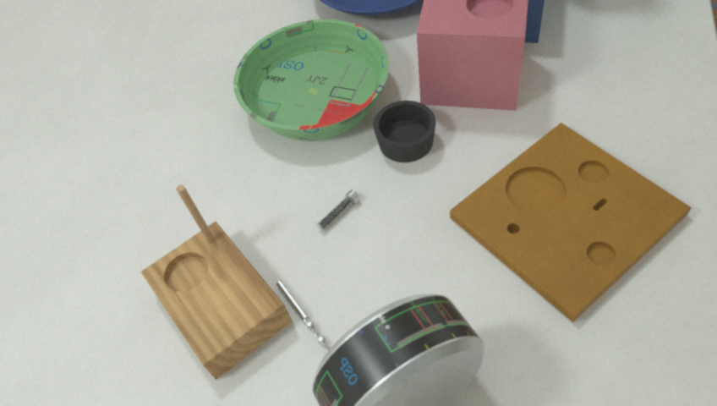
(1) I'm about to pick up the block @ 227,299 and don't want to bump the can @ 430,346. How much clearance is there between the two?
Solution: 0.059 m
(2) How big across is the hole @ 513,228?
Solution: 0.008 m
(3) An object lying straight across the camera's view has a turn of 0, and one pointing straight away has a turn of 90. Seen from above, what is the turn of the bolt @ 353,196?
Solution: 46 deg
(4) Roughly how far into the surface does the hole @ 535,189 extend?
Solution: 0.004 m
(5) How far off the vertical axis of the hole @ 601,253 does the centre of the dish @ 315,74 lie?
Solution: 0.245 m
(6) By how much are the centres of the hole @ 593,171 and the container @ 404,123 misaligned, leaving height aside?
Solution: 0.131 m
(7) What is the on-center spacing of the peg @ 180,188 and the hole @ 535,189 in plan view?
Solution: 0.212 m
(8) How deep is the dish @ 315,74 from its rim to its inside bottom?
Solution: 0.021 m
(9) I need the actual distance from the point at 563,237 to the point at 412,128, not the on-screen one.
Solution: 0.137 m
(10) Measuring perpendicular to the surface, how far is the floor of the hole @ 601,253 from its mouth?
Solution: 0.004 m
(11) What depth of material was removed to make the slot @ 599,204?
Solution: 0.005 m
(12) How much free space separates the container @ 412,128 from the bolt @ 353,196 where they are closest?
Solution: 0.039 m
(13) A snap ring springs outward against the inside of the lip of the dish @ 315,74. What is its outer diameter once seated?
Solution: 0.113 m
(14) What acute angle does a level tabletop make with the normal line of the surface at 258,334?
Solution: 0 deg
